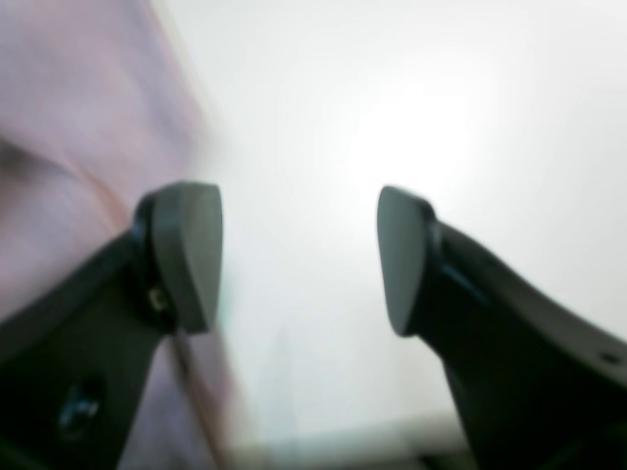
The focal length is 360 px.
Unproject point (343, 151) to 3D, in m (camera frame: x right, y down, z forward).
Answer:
(0.017, -0.048, 0.205)

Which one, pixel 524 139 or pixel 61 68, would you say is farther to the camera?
pixel 524 139

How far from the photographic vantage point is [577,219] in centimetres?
24.1

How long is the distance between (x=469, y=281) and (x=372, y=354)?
14.6 centimetres

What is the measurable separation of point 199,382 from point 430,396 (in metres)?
0.132

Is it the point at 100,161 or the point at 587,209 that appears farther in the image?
the point at 587,209

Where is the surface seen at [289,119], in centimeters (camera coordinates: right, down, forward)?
(-1.4, -6.4, 19.8)

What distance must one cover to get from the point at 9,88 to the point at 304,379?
8.33 inches

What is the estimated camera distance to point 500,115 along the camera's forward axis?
0.753 ft

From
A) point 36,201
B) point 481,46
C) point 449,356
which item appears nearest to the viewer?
point 449,356

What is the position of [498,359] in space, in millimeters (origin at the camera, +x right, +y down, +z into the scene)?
(34, 23, 67)

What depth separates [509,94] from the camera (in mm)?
231

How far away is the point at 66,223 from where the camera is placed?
173 millimetres

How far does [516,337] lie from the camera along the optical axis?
6.2cm

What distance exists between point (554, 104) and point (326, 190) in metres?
0.166

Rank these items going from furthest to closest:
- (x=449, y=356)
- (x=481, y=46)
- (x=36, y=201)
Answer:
(x=481, y=46)
(x=36, y=201)
(x=449, y=356)

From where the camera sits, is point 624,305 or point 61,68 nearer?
point 61,68

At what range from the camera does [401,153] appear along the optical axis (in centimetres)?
21.3

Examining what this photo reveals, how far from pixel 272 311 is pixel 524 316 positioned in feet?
0.482

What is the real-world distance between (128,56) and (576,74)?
0.278 meters

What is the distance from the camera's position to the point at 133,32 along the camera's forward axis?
0.180 m

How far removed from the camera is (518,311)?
63 mm

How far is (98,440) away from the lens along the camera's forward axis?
0.068 metres
